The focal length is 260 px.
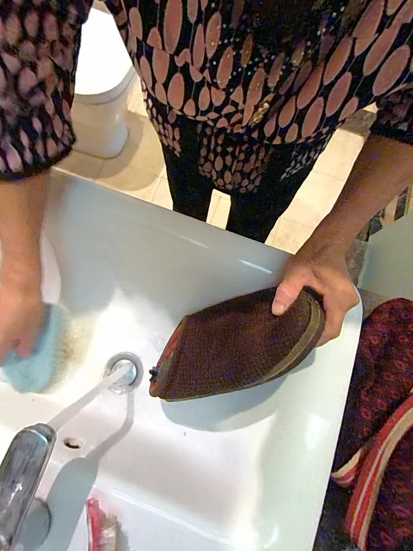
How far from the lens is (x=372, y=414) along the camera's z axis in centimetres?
27.7

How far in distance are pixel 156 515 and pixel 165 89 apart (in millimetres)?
420

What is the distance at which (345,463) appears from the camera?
280 mm

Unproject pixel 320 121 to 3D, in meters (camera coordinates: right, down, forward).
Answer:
(0.099, -0.134, 0.222)

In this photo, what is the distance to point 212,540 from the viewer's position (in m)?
0.244

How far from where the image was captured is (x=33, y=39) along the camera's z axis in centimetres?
19.0

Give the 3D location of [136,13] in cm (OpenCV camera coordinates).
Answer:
(-4.7, -17.8, 17.4)

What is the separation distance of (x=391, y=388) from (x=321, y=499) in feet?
0.441

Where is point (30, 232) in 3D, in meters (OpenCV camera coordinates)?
(-0.200, -0.049, 0.290)

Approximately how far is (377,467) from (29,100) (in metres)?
0.474

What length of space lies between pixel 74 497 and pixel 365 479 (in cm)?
29.0

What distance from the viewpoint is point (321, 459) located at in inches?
10.10

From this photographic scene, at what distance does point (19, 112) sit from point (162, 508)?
414 mm

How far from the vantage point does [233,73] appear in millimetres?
193

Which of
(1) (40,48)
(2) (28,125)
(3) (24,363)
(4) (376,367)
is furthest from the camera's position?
(3) (24,363)

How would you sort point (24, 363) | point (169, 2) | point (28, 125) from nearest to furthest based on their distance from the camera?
point (169, 2) → point (28, 125) → point (24, 363)

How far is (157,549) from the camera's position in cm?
24.5

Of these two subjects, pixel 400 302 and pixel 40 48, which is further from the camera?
pixel 400 302

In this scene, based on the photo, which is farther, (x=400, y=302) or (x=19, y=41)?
(x=400, y=302)

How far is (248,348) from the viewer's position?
0.928 ft

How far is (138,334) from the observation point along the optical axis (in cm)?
39.9

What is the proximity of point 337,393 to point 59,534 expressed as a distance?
0.298m

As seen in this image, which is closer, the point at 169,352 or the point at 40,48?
the point at 40,48
